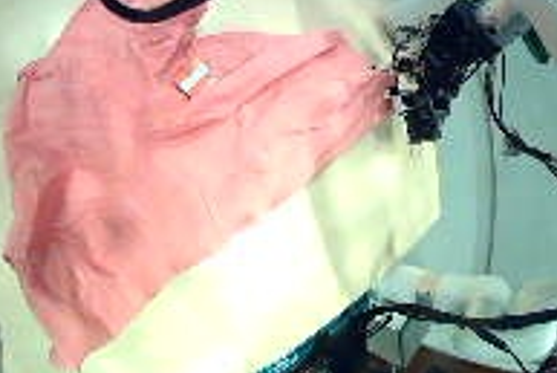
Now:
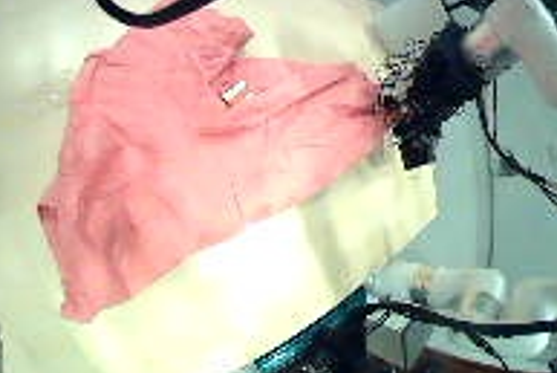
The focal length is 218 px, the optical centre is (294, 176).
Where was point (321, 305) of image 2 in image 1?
[324, 312]
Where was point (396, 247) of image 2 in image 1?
[399, 250]
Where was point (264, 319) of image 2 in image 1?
[265, 330]
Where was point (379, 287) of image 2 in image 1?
[383, 291]
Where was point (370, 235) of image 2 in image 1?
[375, 238]
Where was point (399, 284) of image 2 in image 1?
[403, 288]
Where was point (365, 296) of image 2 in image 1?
[368, 302]
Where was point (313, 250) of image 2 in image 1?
[317, 256]
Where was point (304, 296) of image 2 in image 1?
[307, 304]
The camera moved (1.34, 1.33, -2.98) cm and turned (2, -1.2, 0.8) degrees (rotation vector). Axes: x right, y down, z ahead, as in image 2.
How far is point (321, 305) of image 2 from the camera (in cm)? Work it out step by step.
In image 1: (324, 312)
Lens distortion: too large to triangulate
Depth by eye ≈ 36.8 cm
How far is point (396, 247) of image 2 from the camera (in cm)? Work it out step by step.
In image 1: (399, 250)
Lens distortion: too large to triangulate
Depth by eye ≈ 52.3 cm
